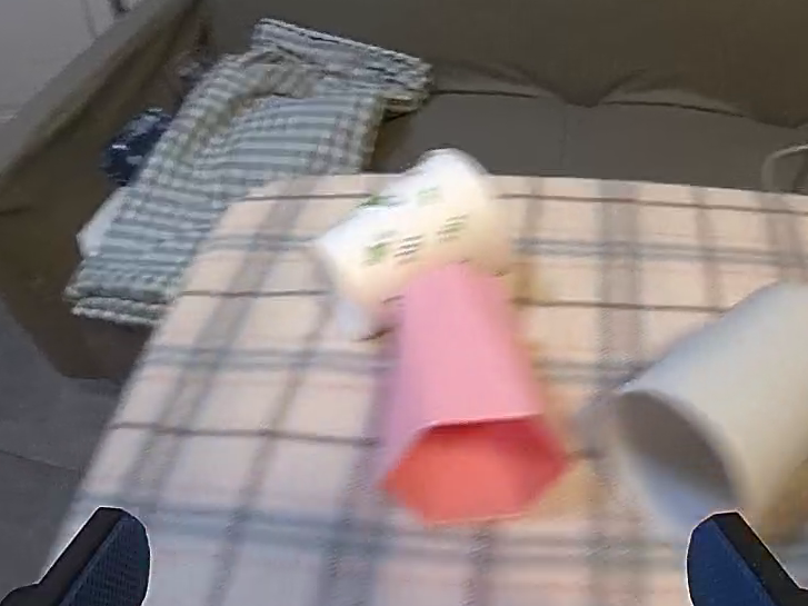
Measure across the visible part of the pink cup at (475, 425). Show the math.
Actual span ≈ 10.6 cm
Edge pixels: (475, 267), (475, 522)
Span in the image = 522 - 267 = 255 px
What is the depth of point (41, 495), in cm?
88.9
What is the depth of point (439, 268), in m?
0.30
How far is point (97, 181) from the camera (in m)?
0.82
